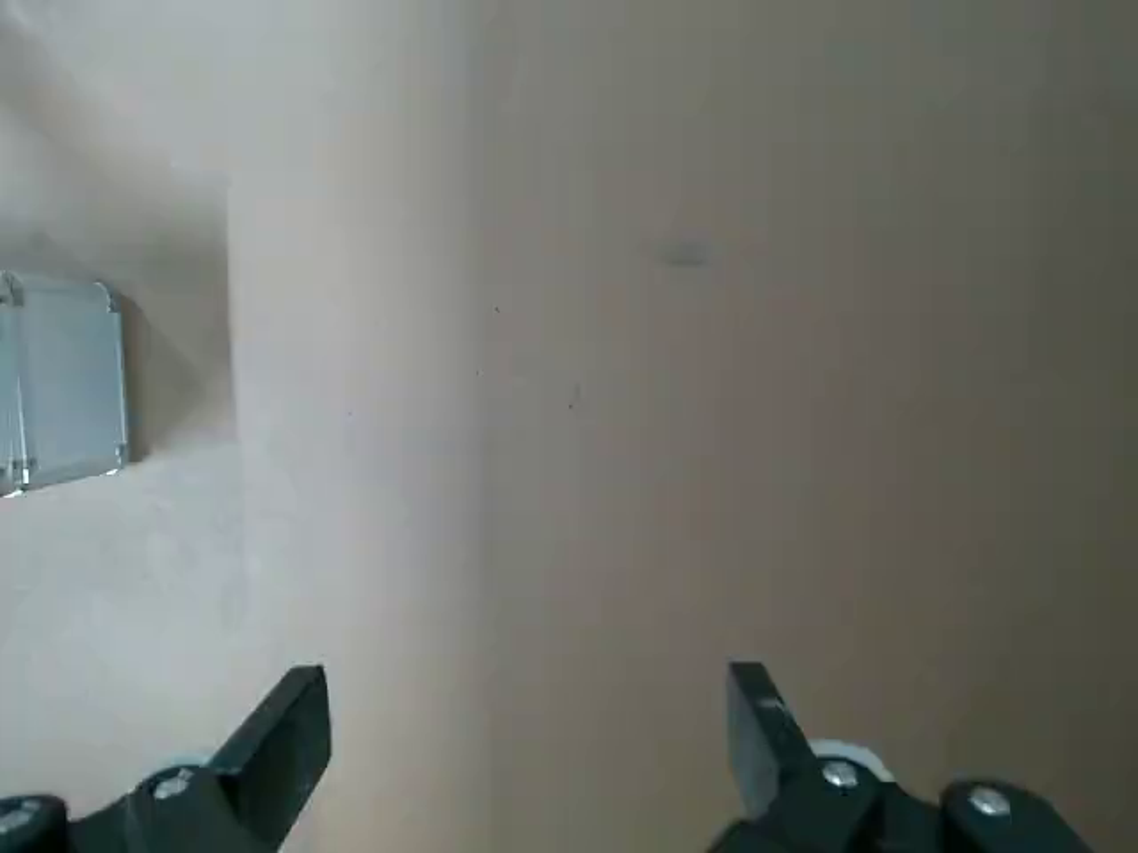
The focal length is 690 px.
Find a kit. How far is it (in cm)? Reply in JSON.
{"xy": [63, 377], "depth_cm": 52.0}
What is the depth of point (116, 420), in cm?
58.1
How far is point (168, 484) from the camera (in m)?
0.61
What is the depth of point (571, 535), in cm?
60.3
